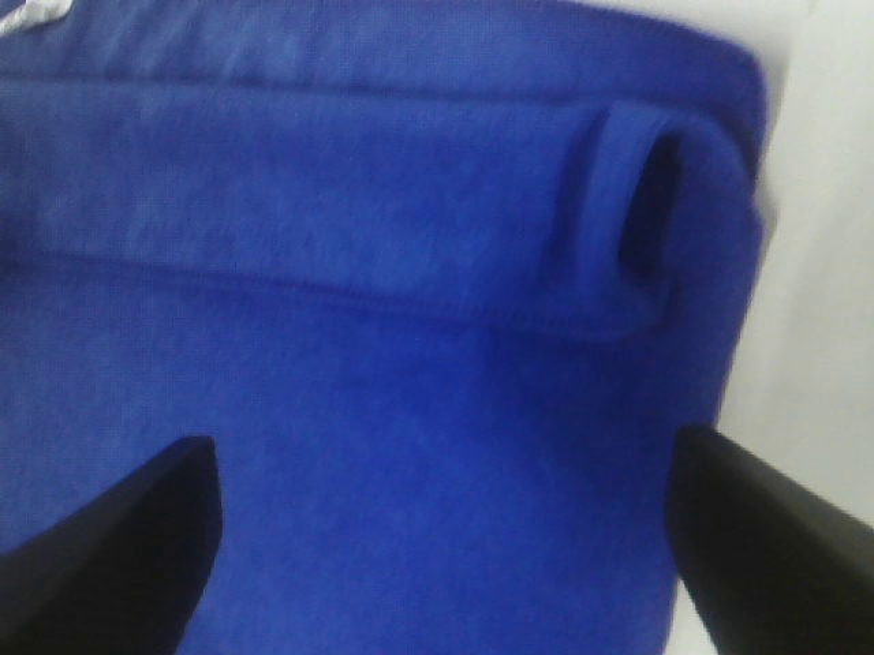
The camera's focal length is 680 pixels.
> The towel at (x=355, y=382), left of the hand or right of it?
Left.
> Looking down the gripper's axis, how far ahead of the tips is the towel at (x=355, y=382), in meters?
Approx. 0.080 meters.
